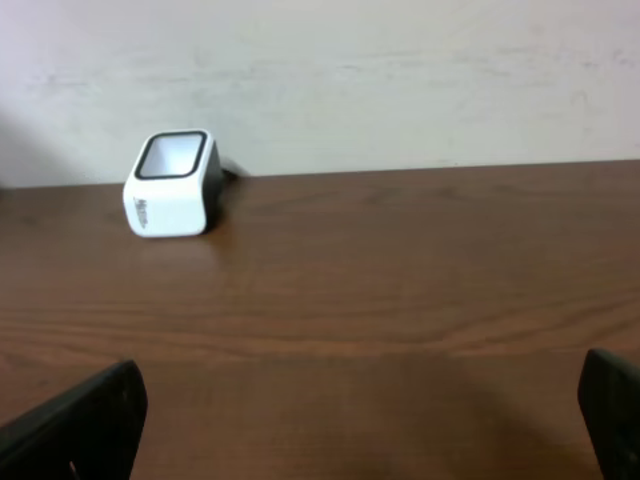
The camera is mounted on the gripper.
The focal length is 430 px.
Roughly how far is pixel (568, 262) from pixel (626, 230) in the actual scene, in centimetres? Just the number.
10.0

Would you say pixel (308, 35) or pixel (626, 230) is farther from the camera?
pixel (308, 35)

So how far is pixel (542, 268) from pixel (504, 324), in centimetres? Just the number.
9.2

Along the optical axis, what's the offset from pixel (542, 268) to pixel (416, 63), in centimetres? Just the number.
15.0

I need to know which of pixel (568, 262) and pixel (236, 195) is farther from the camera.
pixel (236, 195)

